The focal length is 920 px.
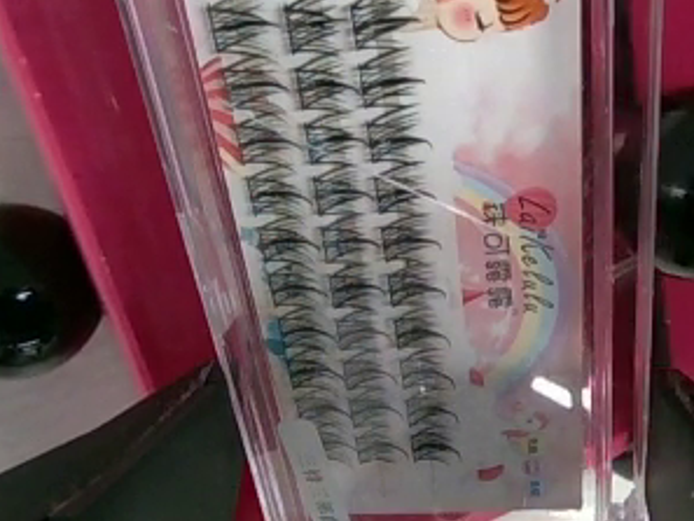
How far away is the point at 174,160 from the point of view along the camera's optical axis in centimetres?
11.6

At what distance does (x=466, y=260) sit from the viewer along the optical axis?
118 mm

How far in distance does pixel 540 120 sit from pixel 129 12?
4.8 cm

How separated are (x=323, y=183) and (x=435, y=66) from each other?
20 millimetres

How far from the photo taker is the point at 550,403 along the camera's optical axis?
12.7cm

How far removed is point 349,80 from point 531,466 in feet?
0.206

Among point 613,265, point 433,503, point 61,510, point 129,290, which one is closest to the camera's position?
point 61,510

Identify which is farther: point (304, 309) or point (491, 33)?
point (304, 309)

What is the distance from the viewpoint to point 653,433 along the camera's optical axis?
0.128m

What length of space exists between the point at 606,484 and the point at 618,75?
6.3cm

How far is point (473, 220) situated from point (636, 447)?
0.145 feet

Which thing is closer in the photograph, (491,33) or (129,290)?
(491,33)

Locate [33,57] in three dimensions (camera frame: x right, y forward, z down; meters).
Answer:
(-0.057, 0.180, -0.038)

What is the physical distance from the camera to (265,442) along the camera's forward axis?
5.35 inches

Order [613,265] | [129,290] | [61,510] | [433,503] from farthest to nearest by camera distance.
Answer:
1. [129,290]
2. [433,503]
3. [613,265]
4. [61,510]

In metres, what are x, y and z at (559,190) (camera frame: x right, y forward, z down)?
(0.026, 0.111, -0.009)

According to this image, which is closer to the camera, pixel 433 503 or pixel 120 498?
pixel 120 498

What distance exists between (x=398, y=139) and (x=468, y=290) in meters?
0.023

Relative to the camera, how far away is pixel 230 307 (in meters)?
0.126

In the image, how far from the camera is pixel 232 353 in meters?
0.129

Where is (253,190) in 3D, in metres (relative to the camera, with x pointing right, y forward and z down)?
(-0.011, 0.117, -0.009)

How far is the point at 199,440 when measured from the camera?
0.126m

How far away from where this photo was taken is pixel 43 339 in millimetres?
168
